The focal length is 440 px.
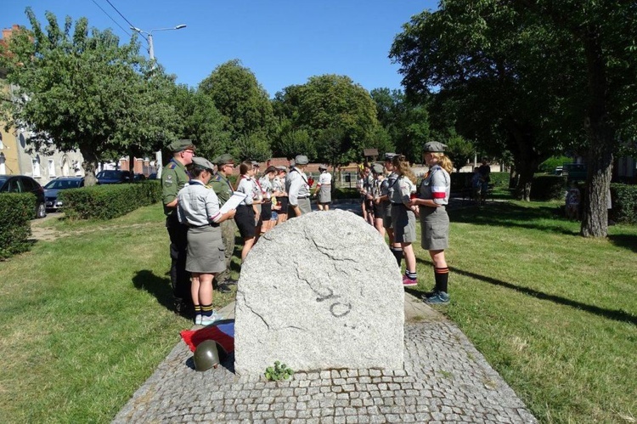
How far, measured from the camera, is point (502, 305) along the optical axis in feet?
18.7

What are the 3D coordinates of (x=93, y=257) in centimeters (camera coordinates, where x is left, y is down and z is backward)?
(473, 94, -916)

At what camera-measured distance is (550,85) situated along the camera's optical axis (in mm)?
14719

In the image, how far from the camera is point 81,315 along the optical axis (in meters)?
5.70

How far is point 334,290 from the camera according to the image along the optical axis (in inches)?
144

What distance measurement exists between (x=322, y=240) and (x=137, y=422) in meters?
1.93

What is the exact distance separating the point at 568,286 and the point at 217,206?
5.38m

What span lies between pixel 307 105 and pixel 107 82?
162 ft

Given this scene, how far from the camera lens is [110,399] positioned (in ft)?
11.7

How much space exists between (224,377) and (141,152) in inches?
1001

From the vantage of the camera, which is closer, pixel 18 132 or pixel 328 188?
pixel 328 188

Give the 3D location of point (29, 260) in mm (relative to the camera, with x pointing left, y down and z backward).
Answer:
(5887, 985, -8883)

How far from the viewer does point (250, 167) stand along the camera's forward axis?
8.01 m

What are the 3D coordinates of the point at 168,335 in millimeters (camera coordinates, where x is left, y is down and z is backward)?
(1685, 1385, -4906)

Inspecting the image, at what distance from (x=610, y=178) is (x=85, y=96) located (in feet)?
57.2

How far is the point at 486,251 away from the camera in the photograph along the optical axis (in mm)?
9305

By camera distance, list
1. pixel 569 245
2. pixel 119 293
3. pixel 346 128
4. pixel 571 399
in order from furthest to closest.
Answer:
pixel 346 128
pixel 569 245
pixel 119 293
pixel 571 399

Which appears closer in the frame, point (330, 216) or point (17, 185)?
point (330, 216)

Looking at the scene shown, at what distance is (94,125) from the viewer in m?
17.2

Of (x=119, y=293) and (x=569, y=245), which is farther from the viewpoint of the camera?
(x=569, y=245)

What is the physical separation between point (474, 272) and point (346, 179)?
28905mm

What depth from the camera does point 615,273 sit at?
293 inches

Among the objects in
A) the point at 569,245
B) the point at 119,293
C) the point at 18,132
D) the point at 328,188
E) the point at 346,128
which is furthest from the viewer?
the point at 346,128
